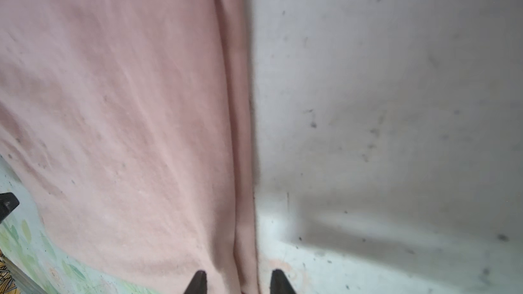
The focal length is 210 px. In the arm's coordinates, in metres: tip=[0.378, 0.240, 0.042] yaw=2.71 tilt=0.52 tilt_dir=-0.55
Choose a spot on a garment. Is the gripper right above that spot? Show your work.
Garment: pixel (91, 54)
Going straight down, the gripper lands at: (258, 245)
Offset right in the image ≈ -0.077 m
Offset up in the image ≈ 0.086 m
Image right, in the arm's axes = (cos(yaw), sin(yaw)) = (cos(2.71), sin(2.71)) = (-0.908, 0.418)
Image up, in the arm's axes = (-sin(yaw), cos(yaw)) = (-0.418, -0.908)
Move = offset right × image right + offset up × image up = -0.077 × (-0.908, 0.418) + 0.086 × (-0.418, -0.908) = (0.034, -0.110) m
Target = tip + move = (0.378, 0.240) + (0.034, -0.110) = (0.412, 0.130) m
Length of the move = √(0.034² + (-0.110)²) = 0.115 m
Lined up (within 0.02 m)? 0.115 ≥ 0.02, so no
